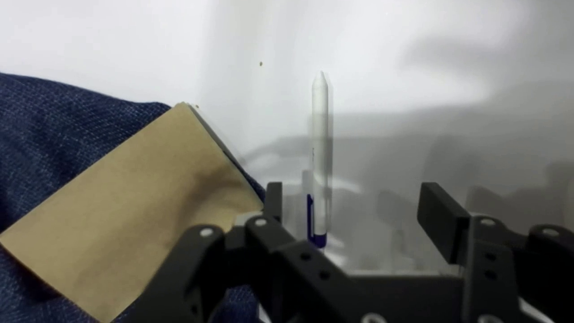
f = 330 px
The point at <297, 207> and the point at <384, 44>: distance?
A) 0.069 m
B) 0.017 m
C) 0.140 m
D) 0.034 m
=> C) 0.140 m
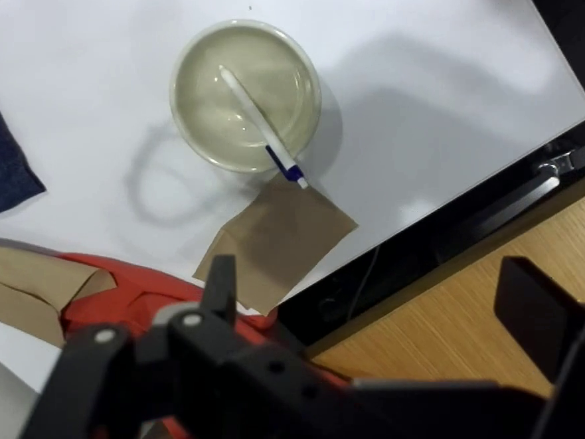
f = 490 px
The point at <320, 341> and the point at <357, 343>: distance?
A) 0.105 m
B) 0.066 m
=> B) 0.066 m
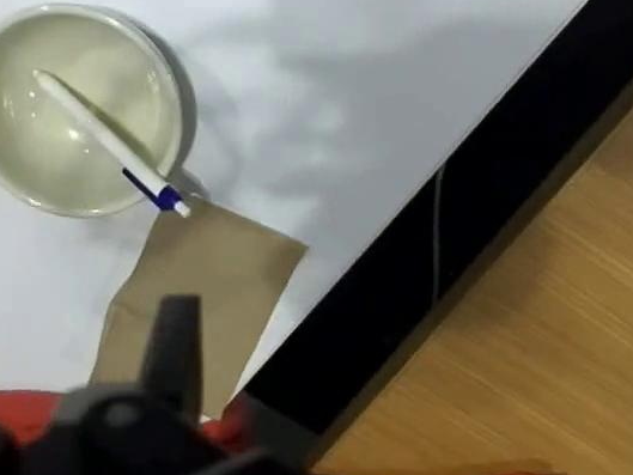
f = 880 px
The point at <446, 126> and the point at <505, 390>: distance?
A) 0.215 m
B) 0.395 m
=> A) 0.215 m
